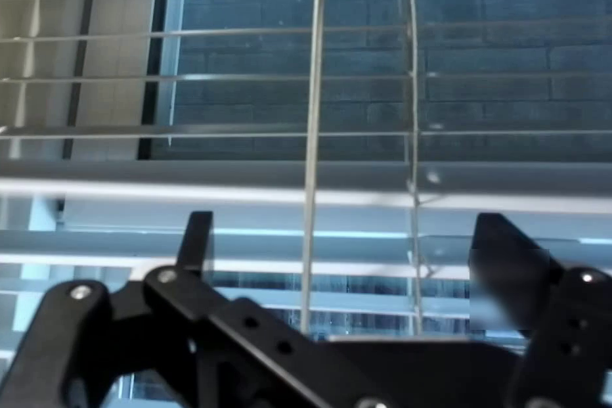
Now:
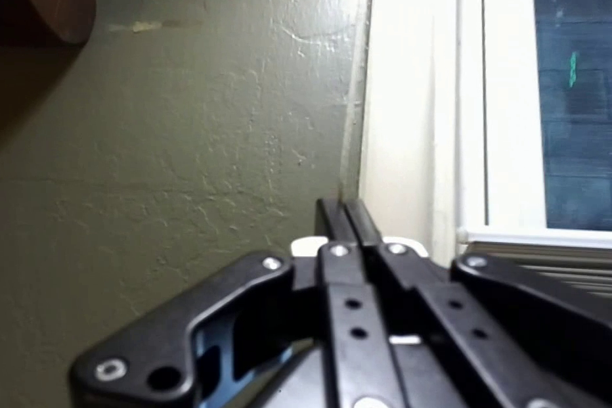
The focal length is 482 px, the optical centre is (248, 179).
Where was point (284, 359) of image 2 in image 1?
on the gripper
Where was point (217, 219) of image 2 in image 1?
out of view
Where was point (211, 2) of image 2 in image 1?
out of view
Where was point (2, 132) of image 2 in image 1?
out of view
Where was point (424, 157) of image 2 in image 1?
out of view
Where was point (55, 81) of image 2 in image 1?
out of view
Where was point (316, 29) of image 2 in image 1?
out of view
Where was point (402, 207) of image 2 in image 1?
out of view
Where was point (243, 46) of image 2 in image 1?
out of view
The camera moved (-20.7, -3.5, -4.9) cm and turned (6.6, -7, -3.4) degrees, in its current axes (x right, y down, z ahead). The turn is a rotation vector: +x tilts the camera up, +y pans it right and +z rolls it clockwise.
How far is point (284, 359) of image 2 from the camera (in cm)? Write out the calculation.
In image 1: it moves with the camera, so can't triangulate
Depth by eye ≈ 12.2 cm
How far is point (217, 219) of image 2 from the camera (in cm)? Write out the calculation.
In image 1: out of view, so can't triangulate
Depth by eye ≈ 30.4 cm
